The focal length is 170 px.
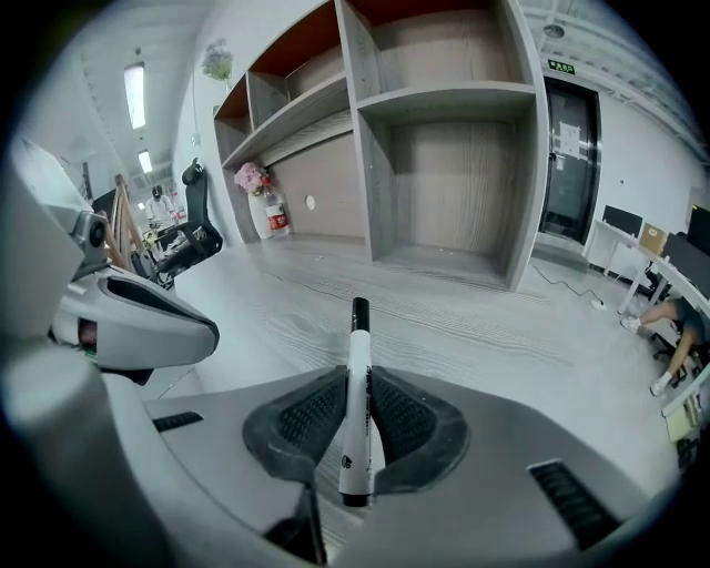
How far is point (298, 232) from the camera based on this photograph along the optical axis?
615 mm

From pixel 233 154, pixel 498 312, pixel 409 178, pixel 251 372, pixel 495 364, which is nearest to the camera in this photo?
pixel 495 364

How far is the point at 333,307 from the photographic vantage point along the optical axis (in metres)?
0.219

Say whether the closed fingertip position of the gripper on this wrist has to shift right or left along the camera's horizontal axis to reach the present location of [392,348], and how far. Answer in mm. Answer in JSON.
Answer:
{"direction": "right", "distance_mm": 41}

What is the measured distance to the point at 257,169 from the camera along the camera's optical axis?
48.9 centimetres

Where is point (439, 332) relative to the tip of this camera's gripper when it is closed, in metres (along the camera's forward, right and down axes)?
(0.057, 0.094, -0.002)

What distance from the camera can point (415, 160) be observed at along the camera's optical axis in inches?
11.30

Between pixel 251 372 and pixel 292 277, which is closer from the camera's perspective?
pixel 251 372

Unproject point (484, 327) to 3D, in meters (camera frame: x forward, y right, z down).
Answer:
(0.156, 0.140, 0.048)

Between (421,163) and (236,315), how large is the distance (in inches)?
17.16

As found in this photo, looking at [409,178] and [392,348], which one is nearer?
[392,348]

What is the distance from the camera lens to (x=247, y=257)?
455 mm

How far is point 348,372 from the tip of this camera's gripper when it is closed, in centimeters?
0.8

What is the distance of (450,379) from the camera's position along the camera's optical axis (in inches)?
4.70

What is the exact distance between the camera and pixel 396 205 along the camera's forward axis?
35.6cm

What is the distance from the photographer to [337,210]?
46.6cm

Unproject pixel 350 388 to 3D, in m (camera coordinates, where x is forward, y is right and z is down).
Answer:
(0.102, -0.005, 0.070)

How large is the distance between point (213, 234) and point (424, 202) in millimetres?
1532

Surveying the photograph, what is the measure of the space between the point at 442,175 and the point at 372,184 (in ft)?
0.487

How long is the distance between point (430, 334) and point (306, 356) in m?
0.130

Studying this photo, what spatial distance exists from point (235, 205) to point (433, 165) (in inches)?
27.52

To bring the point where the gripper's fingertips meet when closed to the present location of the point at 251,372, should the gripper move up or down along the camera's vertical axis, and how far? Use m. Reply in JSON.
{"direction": "down", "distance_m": 0.037}

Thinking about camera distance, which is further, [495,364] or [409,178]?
[409,178]

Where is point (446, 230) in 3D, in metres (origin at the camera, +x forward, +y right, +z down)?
(0.326, 0.191, -0.117)

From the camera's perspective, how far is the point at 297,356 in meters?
0.158

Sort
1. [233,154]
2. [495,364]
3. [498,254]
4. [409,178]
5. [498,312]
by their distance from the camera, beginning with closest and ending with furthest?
[495,364] → [498,312] → [498,254] → [409,178] → [233,154]

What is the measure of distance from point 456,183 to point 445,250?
139 mm
